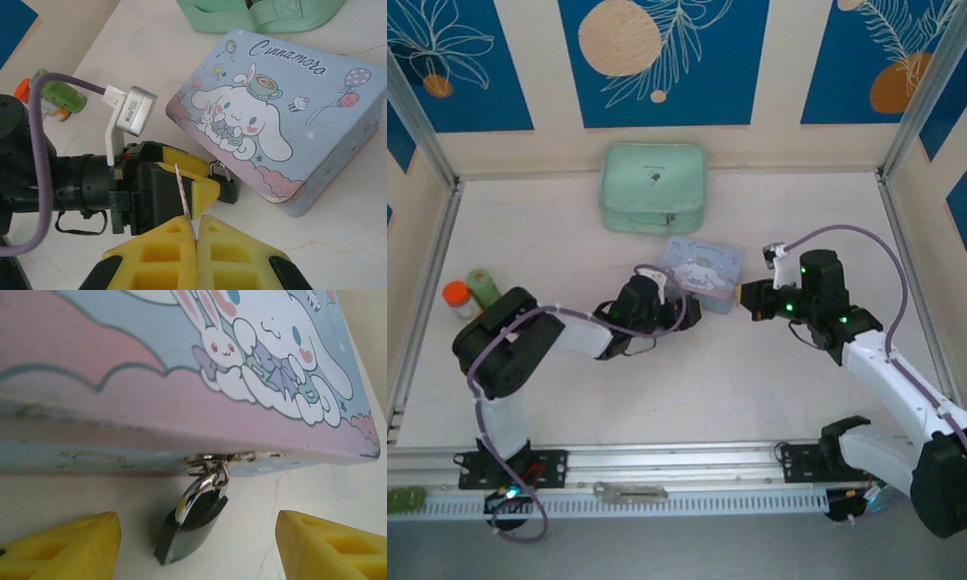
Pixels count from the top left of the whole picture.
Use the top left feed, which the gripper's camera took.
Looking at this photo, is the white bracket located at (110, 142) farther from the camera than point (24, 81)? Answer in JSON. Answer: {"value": false}
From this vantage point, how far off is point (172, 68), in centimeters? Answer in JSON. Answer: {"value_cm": 43.3}
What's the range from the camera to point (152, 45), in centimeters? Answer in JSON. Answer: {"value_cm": 50.6}
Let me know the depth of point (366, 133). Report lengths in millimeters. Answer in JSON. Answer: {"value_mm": 197}
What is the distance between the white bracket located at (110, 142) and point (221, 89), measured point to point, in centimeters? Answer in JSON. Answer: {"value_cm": 12.1}
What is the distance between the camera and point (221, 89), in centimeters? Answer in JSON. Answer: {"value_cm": 24.6}
